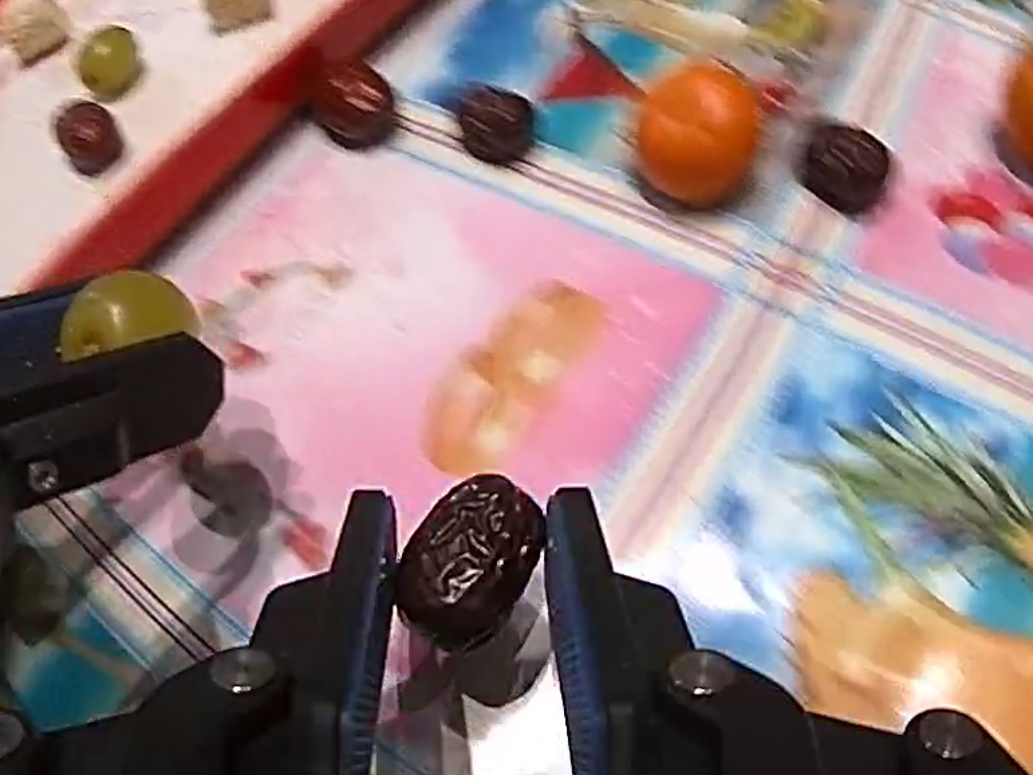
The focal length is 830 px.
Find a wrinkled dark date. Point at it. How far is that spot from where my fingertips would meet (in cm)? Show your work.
Where the fingertips would meet: pixel (471, 536), depth ≈ 12.9 cm
Wrinkled dark date: pixel (469, 561), depth ≈ 11.2 cm
Ahead = object depth − fingertip depth = 11.2 − 12.9 = -1.7 cm
Right of the fingertips ≈ 0.0 cm
Down from the fingertips ≈ -0.1 cm
Straight-line distance = √(ahead² + right² + down²) = √((-1.7)² + 0.0² + (-0.1)²) = 1.7 cm
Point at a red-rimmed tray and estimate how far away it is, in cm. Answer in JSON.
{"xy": [0, 216], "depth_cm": 24.8}
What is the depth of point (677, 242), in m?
0.197
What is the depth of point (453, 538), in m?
0.114
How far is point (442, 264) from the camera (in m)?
0.205
